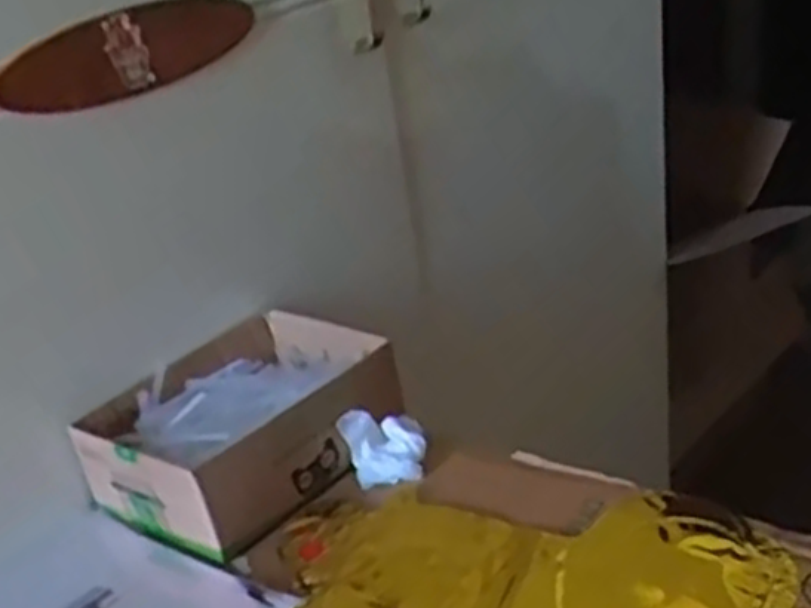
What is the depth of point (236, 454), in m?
0.697
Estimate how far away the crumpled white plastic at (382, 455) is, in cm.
70.1
